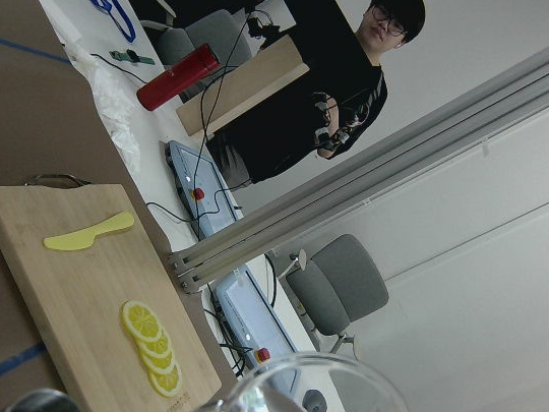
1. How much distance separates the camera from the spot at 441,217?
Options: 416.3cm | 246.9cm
246.9cm
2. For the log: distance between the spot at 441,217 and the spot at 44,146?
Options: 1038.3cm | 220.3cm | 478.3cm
220.3cm
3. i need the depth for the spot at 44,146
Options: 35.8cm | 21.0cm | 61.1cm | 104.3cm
61.1cm
